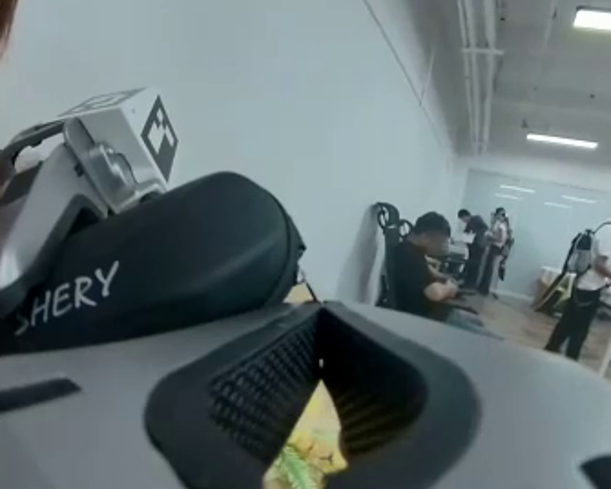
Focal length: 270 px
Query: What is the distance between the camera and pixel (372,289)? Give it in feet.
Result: 7.6
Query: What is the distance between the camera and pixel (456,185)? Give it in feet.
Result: 15.6
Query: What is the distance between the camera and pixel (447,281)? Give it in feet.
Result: 5.1
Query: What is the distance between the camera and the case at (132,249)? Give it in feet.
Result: 0.3
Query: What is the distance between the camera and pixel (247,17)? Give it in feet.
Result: 2.0
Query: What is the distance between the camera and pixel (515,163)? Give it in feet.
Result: 13.7
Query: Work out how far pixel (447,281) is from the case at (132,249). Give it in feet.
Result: 5.6
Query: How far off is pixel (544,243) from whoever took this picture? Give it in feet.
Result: 12.7
